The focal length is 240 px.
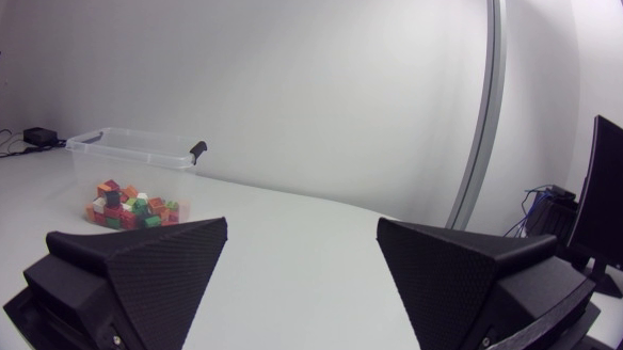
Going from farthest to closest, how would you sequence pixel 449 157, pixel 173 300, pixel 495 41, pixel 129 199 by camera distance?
pixel 449 157, pixel 495 41, pixel 129 199, pixel 173 300

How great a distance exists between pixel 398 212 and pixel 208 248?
885 millimetres

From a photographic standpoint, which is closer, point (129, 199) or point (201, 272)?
point (201, 272)

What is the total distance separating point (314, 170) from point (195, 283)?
738 millimetres

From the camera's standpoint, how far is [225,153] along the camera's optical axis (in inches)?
30.61

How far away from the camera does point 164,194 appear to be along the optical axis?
36.4cm

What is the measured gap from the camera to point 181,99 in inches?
28.08

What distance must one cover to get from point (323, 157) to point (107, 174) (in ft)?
2.076

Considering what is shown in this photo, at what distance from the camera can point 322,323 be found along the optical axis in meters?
0.312

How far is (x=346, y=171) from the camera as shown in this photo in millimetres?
822

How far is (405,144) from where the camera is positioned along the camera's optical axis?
0.809 m

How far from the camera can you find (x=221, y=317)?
0.921 ft

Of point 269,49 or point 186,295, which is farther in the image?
point 269,49

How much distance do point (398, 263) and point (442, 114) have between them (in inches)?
33.86

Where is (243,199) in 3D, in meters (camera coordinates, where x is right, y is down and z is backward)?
(-0.195, 0.071, -0.682)

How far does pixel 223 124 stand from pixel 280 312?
0.617 metres

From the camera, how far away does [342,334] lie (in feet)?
0.971

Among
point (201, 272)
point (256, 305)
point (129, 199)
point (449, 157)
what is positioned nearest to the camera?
point (201, 272)

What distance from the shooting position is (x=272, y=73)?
713 mm

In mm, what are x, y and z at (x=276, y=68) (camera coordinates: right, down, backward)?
(-109, -334, -709)

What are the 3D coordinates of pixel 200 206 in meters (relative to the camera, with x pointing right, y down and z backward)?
(-0.286, 0.084, -0.576)

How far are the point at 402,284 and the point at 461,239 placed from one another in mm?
37

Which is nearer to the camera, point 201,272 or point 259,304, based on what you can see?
point 201,272
